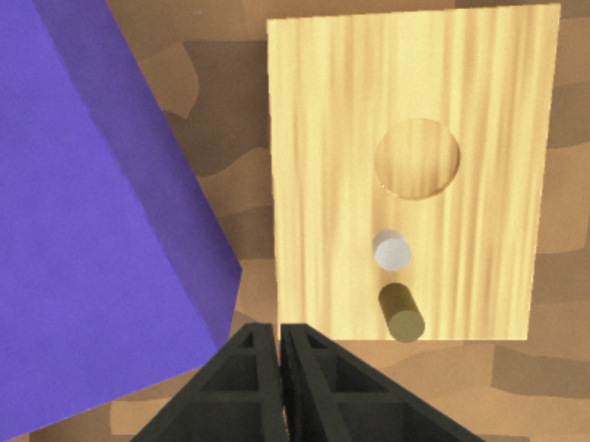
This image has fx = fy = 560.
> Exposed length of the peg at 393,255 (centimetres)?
1.0
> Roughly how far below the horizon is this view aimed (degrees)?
72
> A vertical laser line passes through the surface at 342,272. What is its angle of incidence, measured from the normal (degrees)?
0
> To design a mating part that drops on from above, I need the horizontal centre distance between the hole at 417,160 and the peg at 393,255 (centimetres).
3.3
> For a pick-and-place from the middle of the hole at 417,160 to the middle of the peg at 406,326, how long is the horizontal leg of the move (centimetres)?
5.3
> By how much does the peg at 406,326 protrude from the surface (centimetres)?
2.2
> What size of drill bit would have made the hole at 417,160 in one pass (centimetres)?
2.9
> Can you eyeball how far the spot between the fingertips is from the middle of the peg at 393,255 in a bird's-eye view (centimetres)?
4.0
